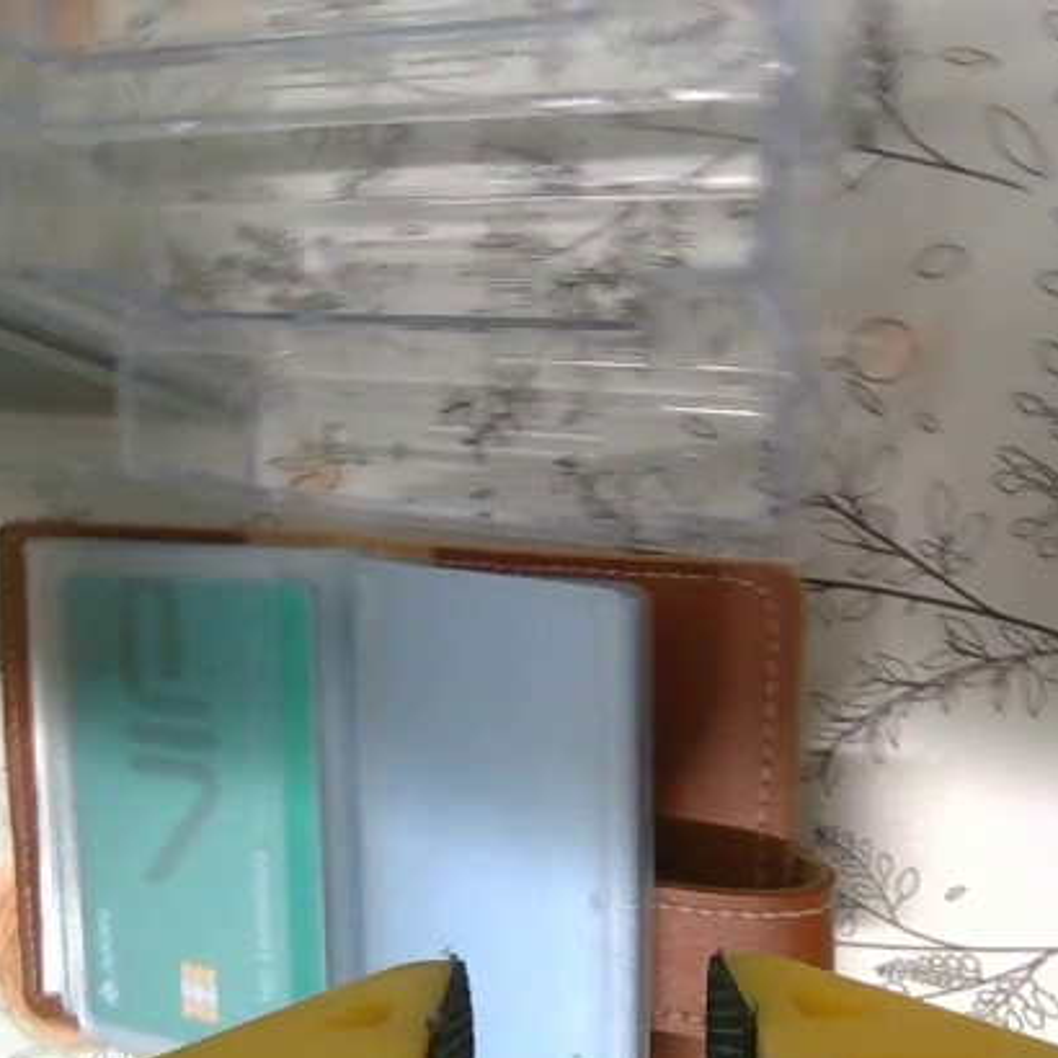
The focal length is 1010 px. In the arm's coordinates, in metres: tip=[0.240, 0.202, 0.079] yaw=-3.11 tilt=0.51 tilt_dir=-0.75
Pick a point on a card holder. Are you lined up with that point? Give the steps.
Card holder: pixel (736, 888)
Going straight down, the gripper lands at: (724, 840)
Error right in the picture ≈ 0.003 m
Error up in the picture ≈ -0.006 m
Picture right, in the arm's axes = (cos(yaw), sin(yaw)) = (cos(-3.11), sin(-3.11)) = (-1.000, -0.032)
Picture up, in the arm's axes = (-sin(yaw), cos(yaw)) = (0.032, -1.000)
Move = error right × picture right + error up × picture up = 0.003 × (-1.000, -0.032) + (-0.006) × (0.032, -1.000) = (-0.003, 0.006) m
Goal = tip + move = (0.240, 0.202) + (-0.003, 0.006) = (0.237, 0.208) m
Distance to move = √((-0.003)² + 0.006²) = 0.007 m
Lined up (within 0.02 m)? 0.007 < 0.02, so yes
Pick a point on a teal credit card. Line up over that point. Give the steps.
Teal credit card: pixel (192, 672)
Going straight down, the gripper lands at: (724, 840)
Error right in the picture ≈ -0.092 m
Error up in the picture ≈ 0.020 m
Picture right, in the arm's axes = (cos(yaw), sin(yaw)) = (cos(-3.11), sin(-3.11)) = (-1.000, -0.032)
Picture up, in the arm's axes = (-sin(yaw), cos(yaw)) = (0.032, -1.000)
Move = error right × picture right + error up × picture up = -0.092 × (-1.000, -0.032) + 0.020 × (0.032, -1.000) = (0.093, -0.017) m
Goal = tip + move = (0.240, 0.202) + (0.093, -0.017) = (0.333, 0.185) m
Distance to move = √(0.093² + (-0.017)²) = 0.095 m
Lined up to begin with (within 0.02 m)? 0.095 ≥ 0.02, so no
